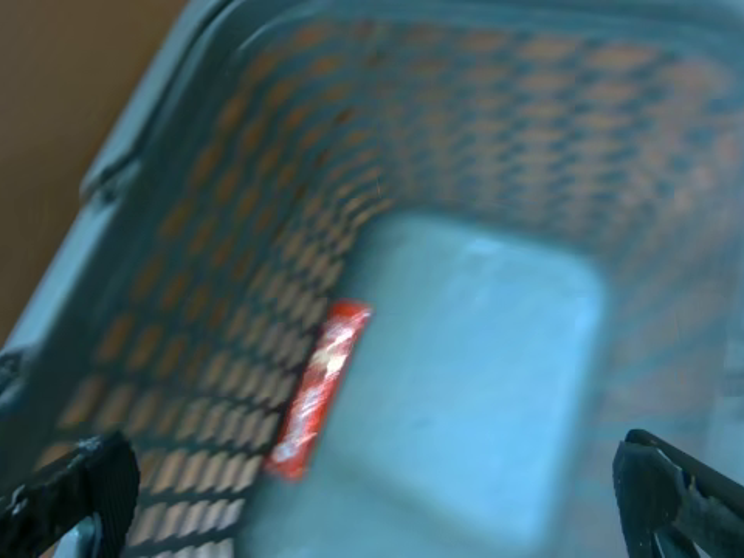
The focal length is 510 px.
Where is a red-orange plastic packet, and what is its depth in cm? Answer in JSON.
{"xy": [347, 318], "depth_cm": 45.0}
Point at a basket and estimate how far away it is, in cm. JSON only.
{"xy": [588, 141], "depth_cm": 28.8}
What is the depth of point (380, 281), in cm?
45.9
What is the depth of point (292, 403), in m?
0.433
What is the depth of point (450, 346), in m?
0.424
